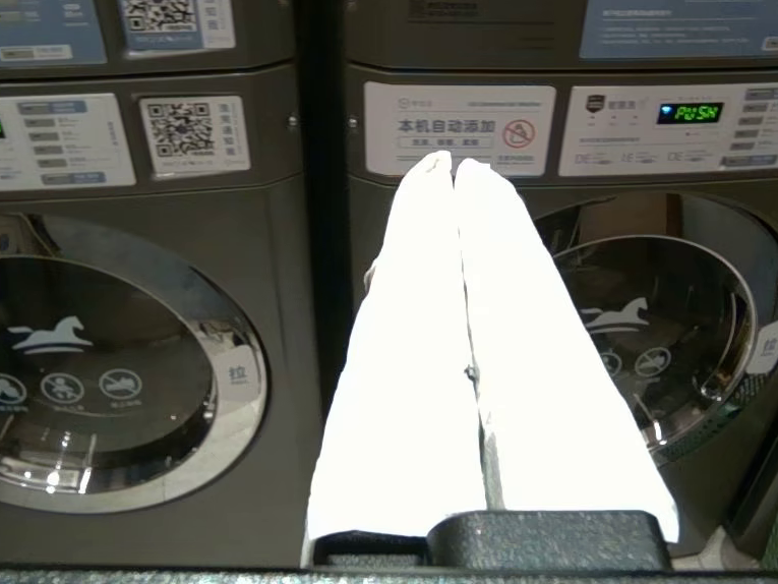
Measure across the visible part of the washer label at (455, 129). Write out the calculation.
True size ≈ 19.2 cm
Opposite edges: (364, 128), (549, 132)
Size in pixels = √((549 − 364)² + (132 − 128)²) = 185 px
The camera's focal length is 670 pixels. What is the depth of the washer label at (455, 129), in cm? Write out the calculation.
Distance from the camera = focal length × true size / size in pixels = 670 × 19.2 / 185 = 69.5 cm
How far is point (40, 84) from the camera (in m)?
0.630
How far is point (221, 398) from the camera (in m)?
0.906
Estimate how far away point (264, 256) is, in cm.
79.1
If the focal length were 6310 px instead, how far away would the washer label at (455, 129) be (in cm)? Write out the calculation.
Distance from the camera = focal length × true size / size in pixels = 6310 × 19.2 / 185 = 654.9 cm
